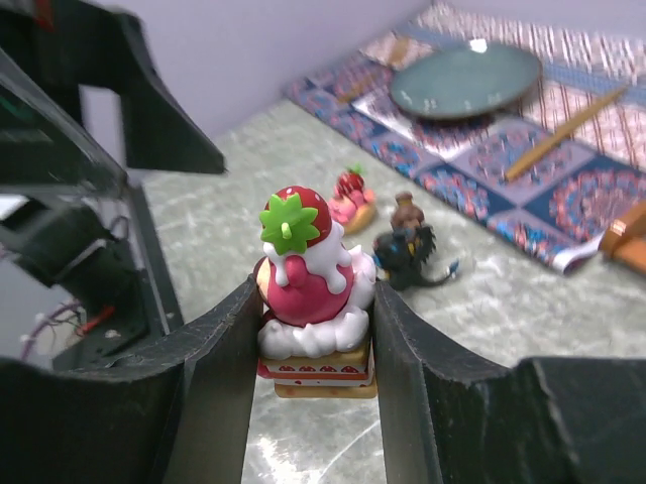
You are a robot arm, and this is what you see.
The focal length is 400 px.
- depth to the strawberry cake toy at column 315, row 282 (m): 0.122
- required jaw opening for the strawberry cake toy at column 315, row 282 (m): 0.038
